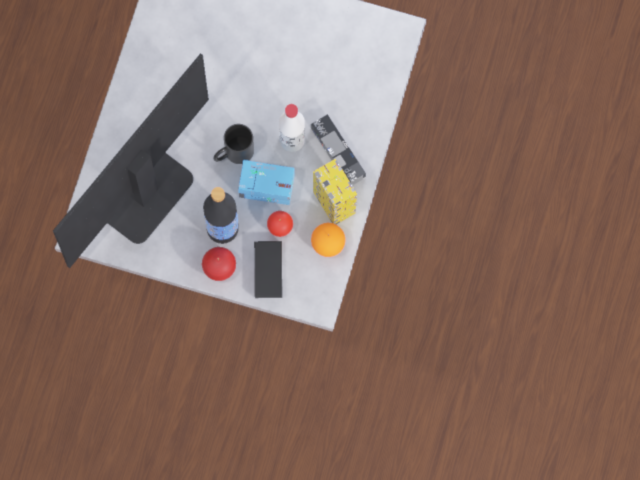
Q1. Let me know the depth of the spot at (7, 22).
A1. 6.60 m, roughly.

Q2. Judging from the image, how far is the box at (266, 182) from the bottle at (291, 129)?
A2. roughly 0.15 m

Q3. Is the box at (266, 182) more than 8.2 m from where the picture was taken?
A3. no

